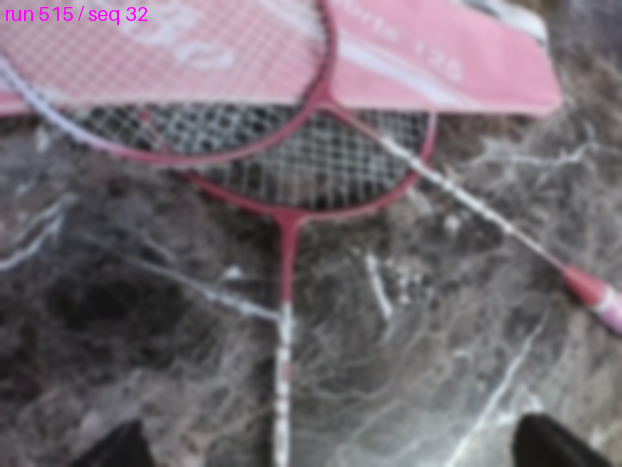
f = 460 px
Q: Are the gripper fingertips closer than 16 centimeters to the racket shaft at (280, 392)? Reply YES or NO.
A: YES
